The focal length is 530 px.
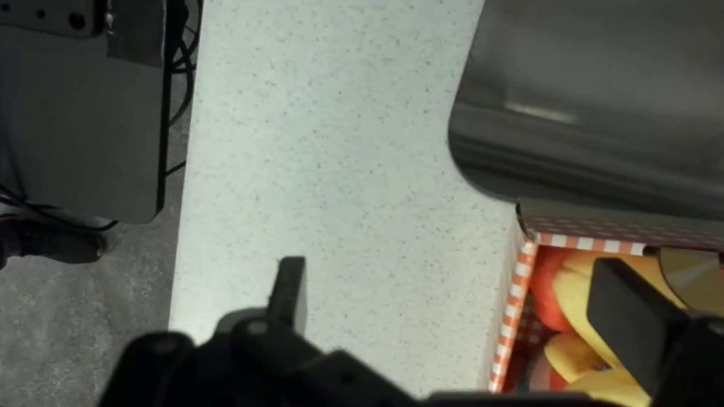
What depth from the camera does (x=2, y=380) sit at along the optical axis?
1.404 meters

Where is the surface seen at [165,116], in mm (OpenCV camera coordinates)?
(-148, -65, 391)

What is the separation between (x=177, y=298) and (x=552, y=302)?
0.808 feet

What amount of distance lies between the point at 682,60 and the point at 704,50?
0.036 ft

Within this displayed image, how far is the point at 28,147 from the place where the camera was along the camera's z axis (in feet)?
1.322

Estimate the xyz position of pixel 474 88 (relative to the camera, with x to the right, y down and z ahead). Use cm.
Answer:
(6.2, -6.4, 29.6)

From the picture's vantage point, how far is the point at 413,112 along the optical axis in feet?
1.002

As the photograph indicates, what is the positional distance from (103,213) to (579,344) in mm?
357

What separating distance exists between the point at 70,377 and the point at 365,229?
1370 mm

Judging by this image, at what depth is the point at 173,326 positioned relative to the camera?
37.7 centimetres

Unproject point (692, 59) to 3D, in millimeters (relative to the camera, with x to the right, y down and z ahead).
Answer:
(172, -75, 282)

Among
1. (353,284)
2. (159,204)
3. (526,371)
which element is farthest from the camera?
(159,204)

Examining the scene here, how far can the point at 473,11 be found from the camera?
282mm

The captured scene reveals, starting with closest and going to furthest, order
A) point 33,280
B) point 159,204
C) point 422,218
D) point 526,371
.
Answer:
point 526,371
point 422,218
point 159,204
point 33,280

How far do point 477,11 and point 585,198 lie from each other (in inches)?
4.99

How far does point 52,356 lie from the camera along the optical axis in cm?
135.4

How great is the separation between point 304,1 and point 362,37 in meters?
0.037

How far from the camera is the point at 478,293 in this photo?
34.7 centimetres

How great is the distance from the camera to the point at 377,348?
372 mm

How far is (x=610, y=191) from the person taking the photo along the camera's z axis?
31.4 cm

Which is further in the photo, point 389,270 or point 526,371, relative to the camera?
point 389,270

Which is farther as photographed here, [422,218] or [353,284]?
[353,284]
